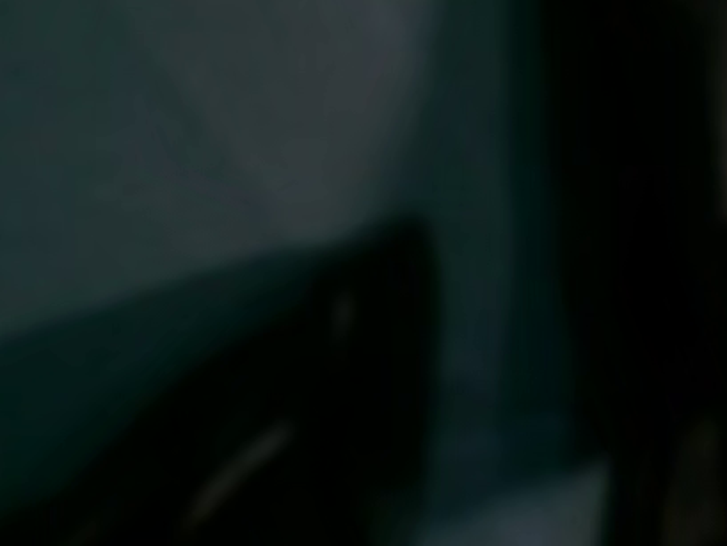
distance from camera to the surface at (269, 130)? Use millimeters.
About 106 mm

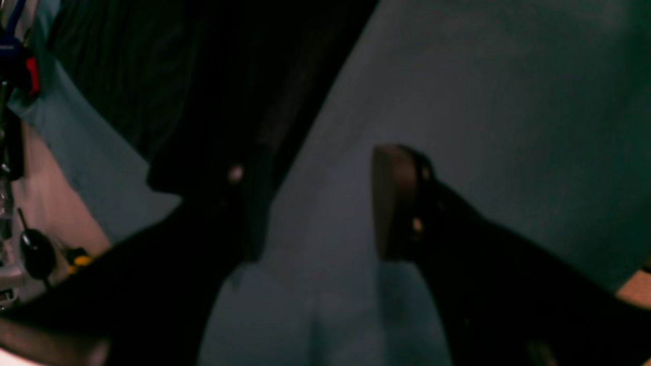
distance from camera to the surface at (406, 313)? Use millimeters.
About 151 mm

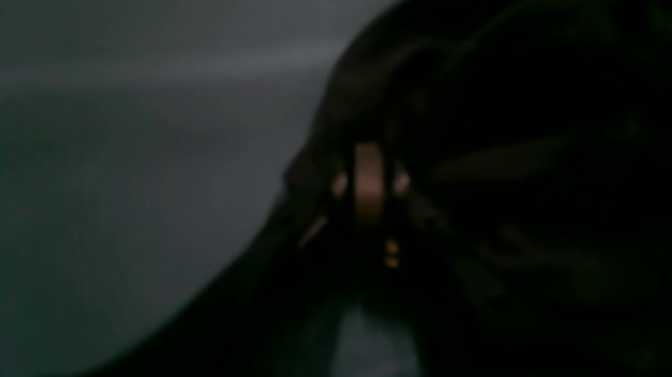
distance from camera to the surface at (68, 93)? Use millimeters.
About 122 mm

